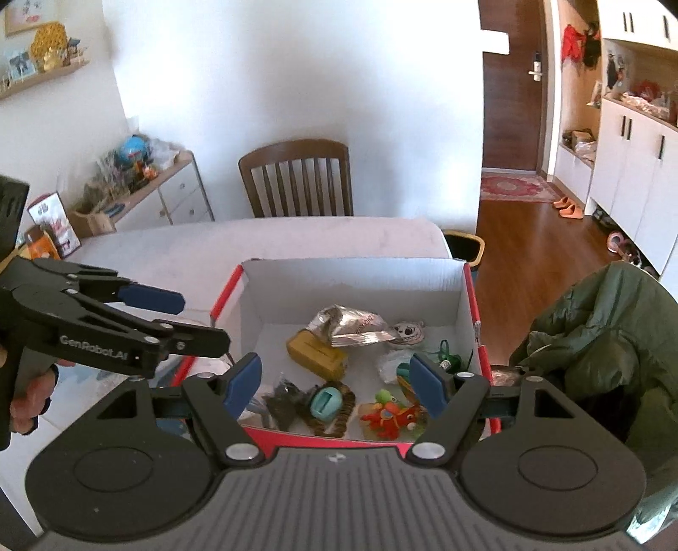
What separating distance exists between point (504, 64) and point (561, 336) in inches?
101.23

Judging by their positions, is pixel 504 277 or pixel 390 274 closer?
pixel 390 274

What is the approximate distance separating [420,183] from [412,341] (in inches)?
41.92

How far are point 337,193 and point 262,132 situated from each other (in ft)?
1.393

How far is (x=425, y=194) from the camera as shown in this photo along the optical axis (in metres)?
1.304

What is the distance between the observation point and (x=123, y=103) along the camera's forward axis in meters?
1.129

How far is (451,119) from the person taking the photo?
107.4 cm

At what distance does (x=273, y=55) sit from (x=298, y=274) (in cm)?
108.3

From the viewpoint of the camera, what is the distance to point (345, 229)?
0.627 meters

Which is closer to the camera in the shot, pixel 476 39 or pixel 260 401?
pixel 260 401

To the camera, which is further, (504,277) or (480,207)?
(480,207)

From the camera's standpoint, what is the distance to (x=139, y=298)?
203mm

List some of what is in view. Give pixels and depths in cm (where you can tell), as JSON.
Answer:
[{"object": "bead bracelet", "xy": [349, 405]}, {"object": "red-and-white cardboard box", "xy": [351, 279], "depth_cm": 38.3}, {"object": "crumpled silver foil bag", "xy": [351, 324], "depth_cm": 33.0}, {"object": "low cabinet", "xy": [169, 190], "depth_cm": 115.7}, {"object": "green jacket", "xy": [593, 348], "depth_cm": 44.9}, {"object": "yellow packet", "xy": [315, 354], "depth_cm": 36.0}]

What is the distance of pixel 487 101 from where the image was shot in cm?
218.1

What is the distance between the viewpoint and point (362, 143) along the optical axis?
1205 millimetres

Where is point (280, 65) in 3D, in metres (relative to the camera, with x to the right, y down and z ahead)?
(-0.216, -0.853, 1.020)

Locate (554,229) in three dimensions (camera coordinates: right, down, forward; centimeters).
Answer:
(153.0, -37.5, 181.5)

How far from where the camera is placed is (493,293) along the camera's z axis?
1479mm
